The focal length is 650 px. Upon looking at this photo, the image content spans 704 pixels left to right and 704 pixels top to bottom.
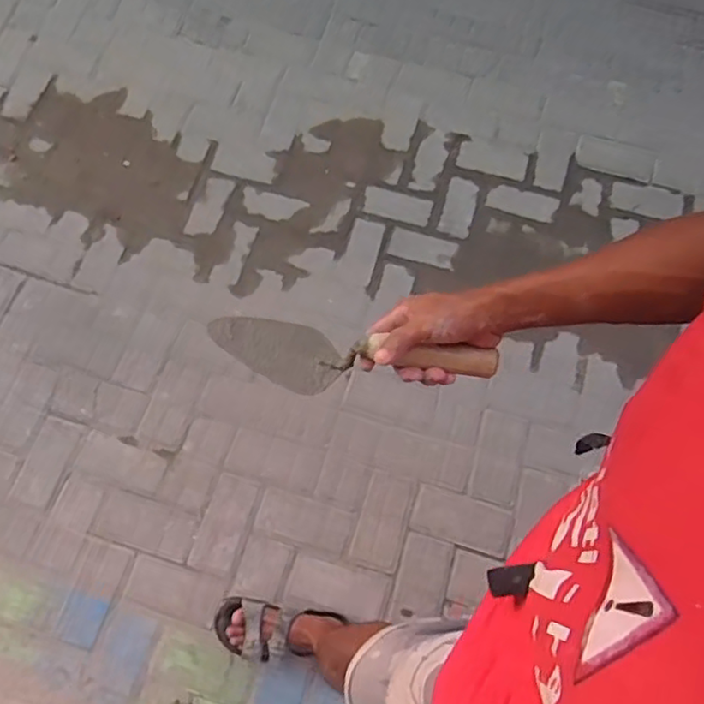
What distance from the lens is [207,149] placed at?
1.675m

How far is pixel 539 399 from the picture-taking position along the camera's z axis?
1.432 meters

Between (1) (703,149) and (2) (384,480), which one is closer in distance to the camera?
(2) (384,480)

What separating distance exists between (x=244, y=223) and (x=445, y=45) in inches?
27.92

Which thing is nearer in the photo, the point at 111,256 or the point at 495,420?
the point at 495,420

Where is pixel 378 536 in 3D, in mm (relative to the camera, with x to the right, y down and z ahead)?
(53, 372, 1314)

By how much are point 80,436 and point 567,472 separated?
3.401 feet

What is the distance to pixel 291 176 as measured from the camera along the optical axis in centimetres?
165.9

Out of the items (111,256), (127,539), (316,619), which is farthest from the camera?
(111,256)

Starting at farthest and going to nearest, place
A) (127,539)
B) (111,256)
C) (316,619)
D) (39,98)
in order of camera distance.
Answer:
1. (39,98)
2. (111,256)
3. (127,539)
4. (316,619)

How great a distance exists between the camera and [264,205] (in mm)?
1635

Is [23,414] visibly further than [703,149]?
No

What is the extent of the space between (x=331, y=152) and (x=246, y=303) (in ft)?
1.520

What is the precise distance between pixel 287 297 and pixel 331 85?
604 mm

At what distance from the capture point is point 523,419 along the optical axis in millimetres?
1419

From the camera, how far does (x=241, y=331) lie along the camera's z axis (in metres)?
0.626

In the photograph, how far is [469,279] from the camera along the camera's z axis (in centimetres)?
156.2

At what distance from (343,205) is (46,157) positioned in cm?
75.9

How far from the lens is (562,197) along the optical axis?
1.617m

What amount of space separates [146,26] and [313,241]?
789 mm

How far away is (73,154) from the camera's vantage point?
1.655 m

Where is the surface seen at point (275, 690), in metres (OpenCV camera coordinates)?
(-0.142, 0.627, 1.208)

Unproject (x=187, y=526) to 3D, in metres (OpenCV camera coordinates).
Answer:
(-0.334, 0.353, 1.320)
